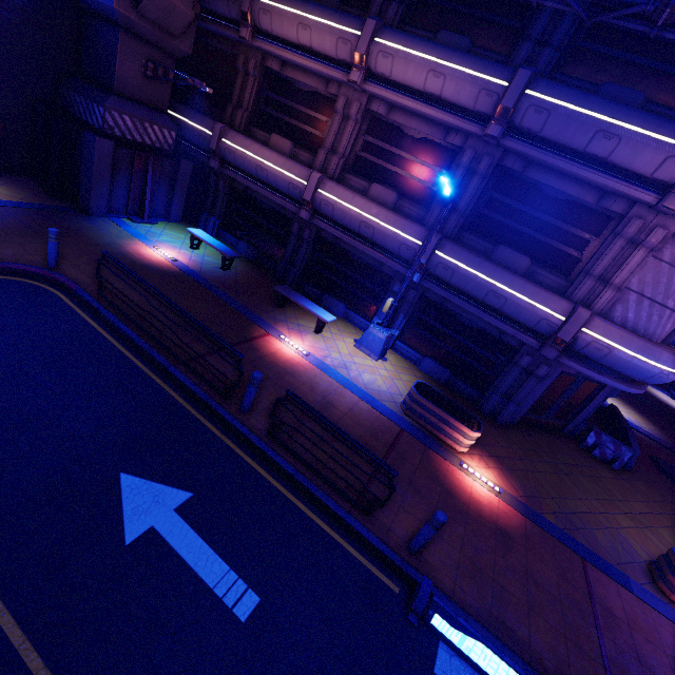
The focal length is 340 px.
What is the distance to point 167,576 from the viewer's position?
4.60m

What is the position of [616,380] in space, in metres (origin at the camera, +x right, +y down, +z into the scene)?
(8.67, 1.33, 10.49)

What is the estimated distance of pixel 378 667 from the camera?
471 cm

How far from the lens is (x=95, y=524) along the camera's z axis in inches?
187

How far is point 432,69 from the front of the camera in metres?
9.95

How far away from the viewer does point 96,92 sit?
11992 millimetres

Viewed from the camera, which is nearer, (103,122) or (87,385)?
(87,385)

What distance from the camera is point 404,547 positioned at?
6254mm

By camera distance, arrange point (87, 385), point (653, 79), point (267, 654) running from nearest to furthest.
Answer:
point (267, 654) → point (87, 385) → point (653, 79)

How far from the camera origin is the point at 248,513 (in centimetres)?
580

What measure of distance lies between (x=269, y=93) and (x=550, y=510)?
57.5 feet

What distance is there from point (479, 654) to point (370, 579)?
6.30ft

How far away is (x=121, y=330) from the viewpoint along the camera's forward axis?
8.12 metres

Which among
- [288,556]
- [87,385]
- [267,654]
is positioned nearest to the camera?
[267,654]

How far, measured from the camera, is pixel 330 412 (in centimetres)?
870

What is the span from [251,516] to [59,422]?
3.66 metres

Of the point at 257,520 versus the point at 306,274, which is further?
the point at 306,274

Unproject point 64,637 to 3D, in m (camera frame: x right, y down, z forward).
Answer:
(-3.04, 3.34, 3.76)

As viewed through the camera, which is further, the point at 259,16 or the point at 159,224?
the point at 159,224

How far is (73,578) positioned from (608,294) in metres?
13.2

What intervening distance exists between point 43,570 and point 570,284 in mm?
13348

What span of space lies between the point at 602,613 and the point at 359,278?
37.8ft

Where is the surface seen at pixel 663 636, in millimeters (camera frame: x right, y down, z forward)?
(6778, 6208, 7008)
